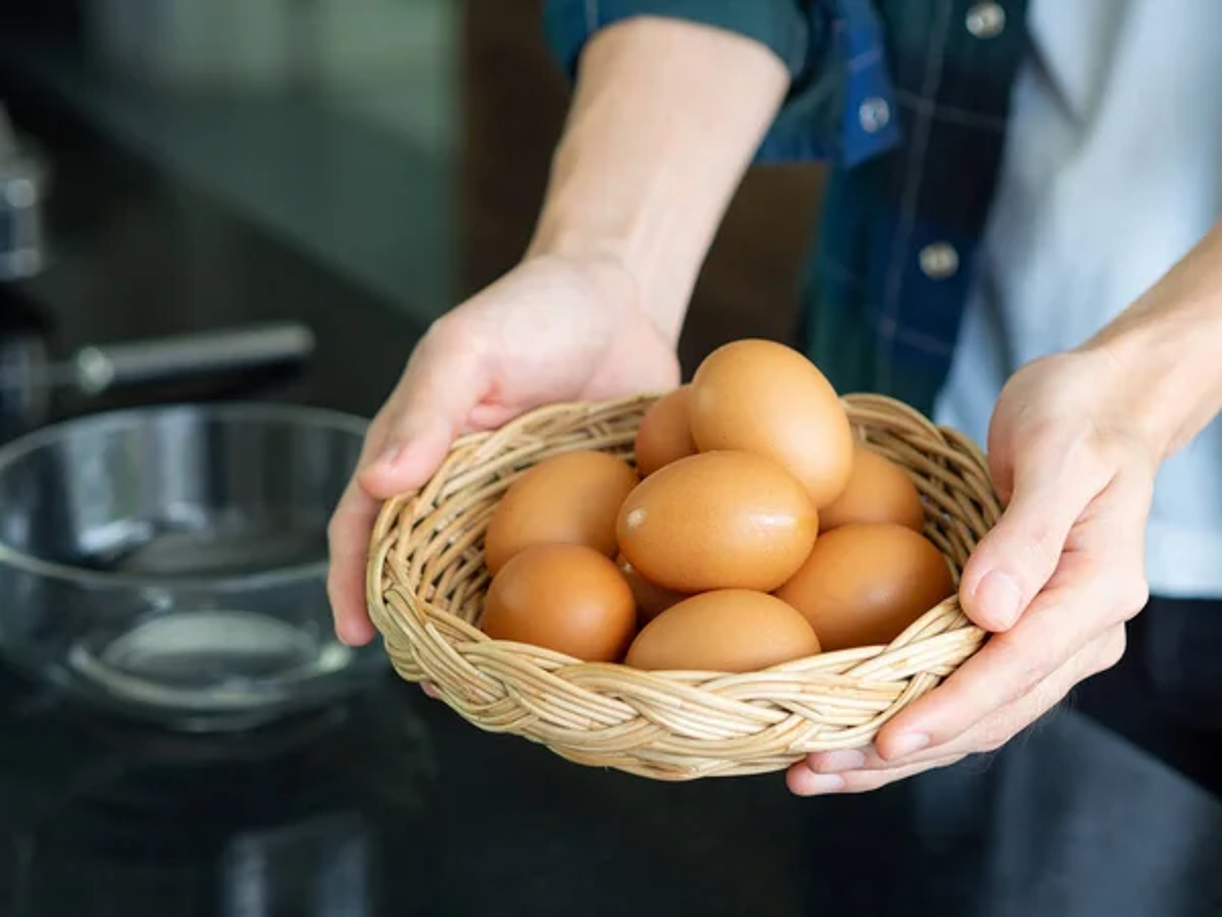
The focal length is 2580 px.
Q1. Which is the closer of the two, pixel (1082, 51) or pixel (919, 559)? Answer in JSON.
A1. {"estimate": "pixel (919, 559)"}

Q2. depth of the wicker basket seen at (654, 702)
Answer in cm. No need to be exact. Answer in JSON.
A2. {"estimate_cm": 68}

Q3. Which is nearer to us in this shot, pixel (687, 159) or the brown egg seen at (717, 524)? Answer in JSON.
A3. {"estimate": "brown egg seen at (717, 524)"}

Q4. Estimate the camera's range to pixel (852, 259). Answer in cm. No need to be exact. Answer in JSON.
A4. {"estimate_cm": 105}

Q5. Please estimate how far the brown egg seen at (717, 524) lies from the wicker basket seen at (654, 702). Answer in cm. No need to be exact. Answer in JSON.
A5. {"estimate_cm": 9}

